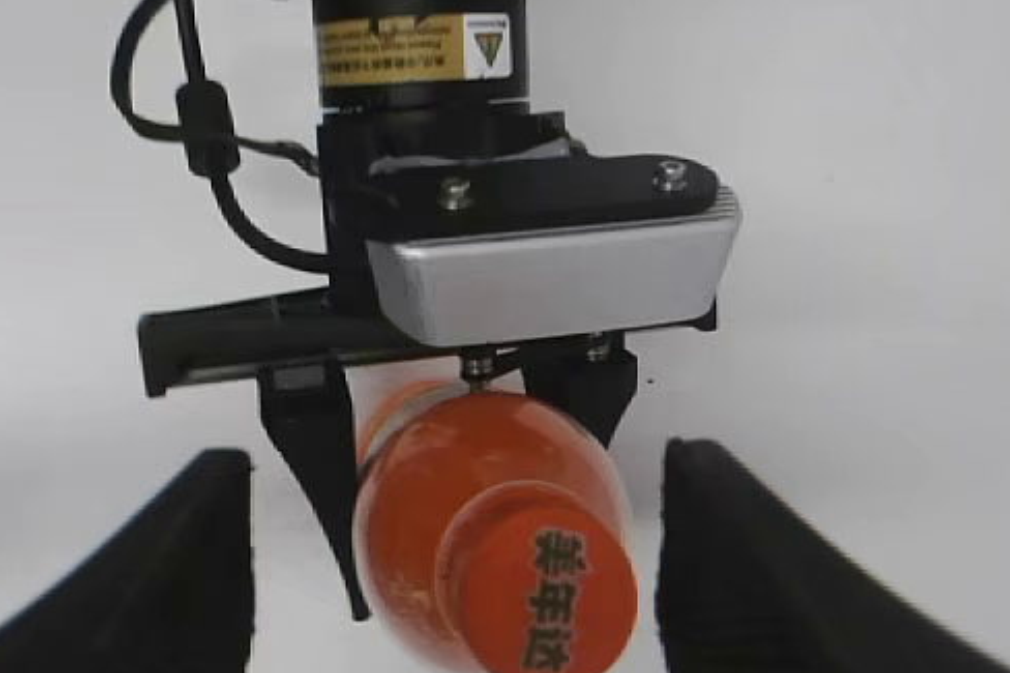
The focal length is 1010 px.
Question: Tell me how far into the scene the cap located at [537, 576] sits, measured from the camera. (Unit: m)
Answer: 0.156 metres, roughly.

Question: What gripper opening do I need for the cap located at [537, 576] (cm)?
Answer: Best guess: 3.3 centimetres.

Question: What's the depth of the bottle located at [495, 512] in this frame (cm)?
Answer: 16.4 centimetres.

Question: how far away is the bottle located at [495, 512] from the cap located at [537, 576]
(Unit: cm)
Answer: Estimated: 1.3 centimetres.

